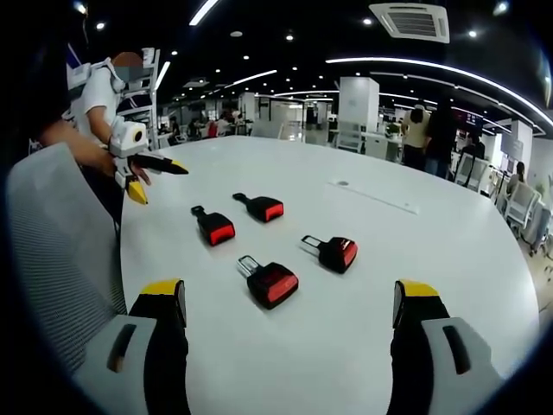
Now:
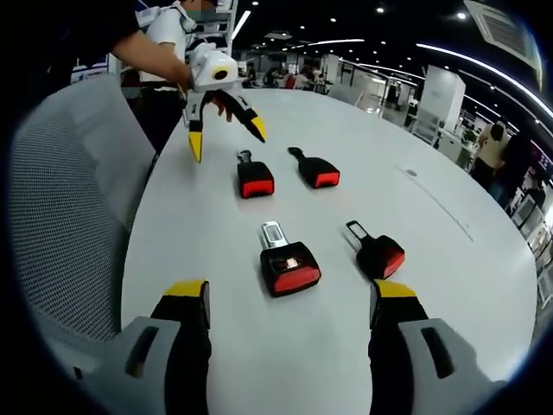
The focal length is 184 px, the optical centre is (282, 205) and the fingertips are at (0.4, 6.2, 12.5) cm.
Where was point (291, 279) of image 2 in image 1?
[278, 289]
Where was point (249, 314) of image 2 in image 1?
[256, 327]
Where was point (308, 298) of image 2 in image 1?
[295, 300]
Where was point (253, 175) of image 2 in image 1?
[215, 224]
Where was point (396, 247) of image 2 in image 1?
[346, 241]
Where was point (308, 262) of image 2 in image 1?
[285, 273]
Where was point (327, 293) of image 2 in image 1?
[307, 293]
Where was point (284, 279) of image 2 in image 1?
[273, 290]
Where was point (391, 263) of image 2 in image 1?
[347, 253]
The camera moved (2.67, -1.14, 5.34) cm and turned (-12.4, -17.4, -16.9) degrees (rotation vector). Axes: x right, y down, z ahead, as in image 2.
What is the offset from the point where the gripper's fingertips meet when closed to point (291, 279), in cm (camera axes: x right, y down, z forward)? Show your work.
In image 1: (278, 289)
Lens distortion: too large to triangulate
Estimated depth ~ 15.8 cm
Right of the camera ~ 0.8 cm
Down from the camera ~ 6.7 cm
From the fingertips = (right, down, depth) - fingertips = (0.8, 6.7, 15.8) - (0.4, 6.2, 12.5) = (0.4, 0.5, 3.3) cm
Between the fingers? no
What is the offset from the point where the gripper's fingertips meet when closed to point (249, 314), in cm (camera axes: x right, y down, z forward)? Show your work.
In image 1: (256, 327)
Lens distortion: too large to triangulate
Estimated depth ~ 14.9 cm
Right of the camera ~ -3.1 cm
Down from the camera ~ 10.2 cm
From the fingertips = (right, down, depth) - fingertips = (-3.1, 10.2, 14.9) - (0.4, 6.2, 12.5) = (-3.5, 4.0, 2.4) cm
Between the fingers? no
